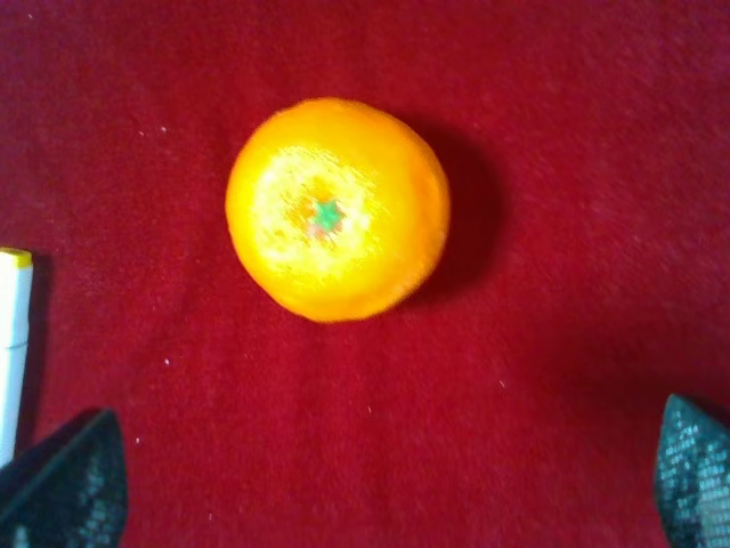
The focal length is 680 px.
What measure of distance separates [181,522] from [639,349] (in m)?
0.198

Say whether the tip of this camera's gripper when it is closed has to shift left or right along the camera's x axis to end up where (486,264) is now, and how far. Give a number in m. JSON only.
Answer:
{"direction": "right", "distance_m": 0.043}

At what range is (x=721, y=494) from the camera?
10.2 centimetres

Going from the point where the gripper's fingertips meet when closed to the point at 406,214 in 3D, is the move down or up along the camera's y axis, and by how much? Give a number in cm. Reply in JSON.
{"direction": "up", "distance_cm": 5.0}

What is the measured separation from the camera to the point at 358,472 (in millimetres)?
279

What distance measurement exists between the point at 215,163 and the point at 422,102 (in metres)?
0.083

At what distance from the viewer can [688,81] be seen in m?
0.245

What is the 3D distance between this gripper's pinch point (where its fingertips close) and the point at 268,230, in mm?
109

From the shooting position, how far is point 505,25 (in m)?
0.248

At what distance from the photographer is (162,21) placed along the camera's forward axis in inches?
10.21

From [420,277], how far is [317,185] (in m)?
0.045

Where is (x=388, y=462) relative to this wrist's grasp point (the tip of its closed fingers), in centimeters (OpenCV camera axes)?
(0.6, 4.4, 15.8)

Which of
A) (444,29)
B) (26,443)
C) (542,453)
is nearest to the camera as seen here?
(444,29)

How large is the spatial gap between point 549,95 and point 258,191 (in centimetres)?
11.3

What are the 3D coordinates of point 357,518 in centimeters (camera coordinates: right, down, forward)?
(-0.2, 9.8, 28.3)

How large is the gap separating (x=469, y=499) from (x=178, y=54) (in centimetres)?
20.6

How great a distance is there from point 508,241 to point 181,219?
0.127 meters

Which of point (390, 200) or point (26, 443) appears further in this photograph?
point (26, 443)

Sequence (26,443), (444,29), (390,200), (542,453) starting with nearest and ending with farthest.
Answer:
1. (390,200)
2. (444,29)
3. (542,453)
4. (26,443)

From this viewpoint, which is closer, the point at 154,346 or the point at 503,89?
the point at 503,89

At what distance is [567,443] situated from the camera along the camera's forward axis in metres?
0.269

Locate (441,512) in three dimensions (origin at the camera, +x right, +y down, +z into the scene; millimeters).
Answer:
(32, 94, 278)

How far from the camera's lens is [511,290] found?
0.262 metres

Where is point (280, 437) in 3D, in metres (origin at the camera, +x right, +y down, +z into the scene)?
(-0.034, 0.065, 0.281)

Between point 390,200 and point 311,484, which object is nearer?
point 390,200

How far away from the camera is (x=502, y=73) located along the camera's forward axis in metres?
0.251

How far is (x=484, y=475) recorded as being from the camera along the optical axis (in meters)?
0.274
